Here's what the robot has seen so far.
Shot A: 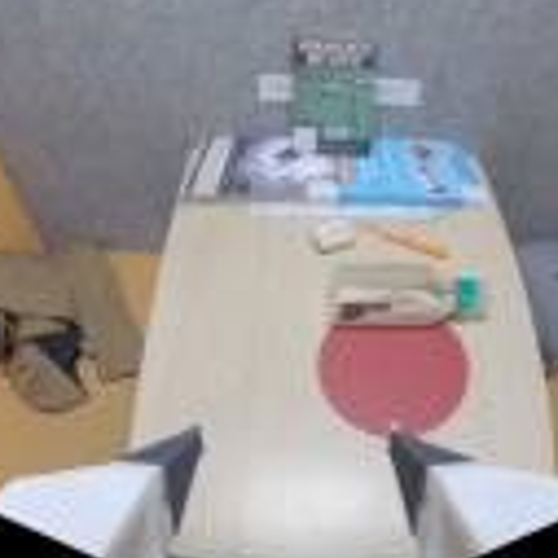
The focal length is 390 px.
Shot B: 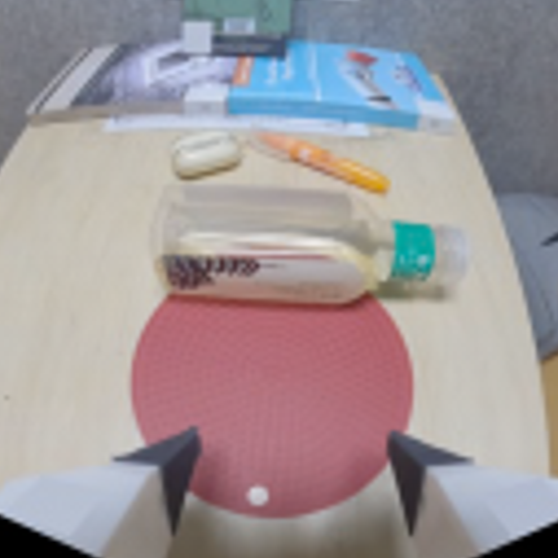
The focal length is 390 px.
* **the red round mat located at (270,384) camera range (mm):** 223
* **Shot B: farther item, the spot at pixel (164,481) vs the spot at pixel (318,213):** spot at pixel (318,213)
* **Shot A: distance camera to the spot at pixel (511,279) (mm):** 476
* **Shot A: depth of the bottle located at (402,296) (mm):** 407
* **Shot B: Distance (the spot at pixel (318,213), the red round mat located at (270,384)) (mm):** 106
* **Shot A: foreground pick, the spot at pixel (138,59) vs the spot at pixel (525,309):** spot at pixel (525,309)
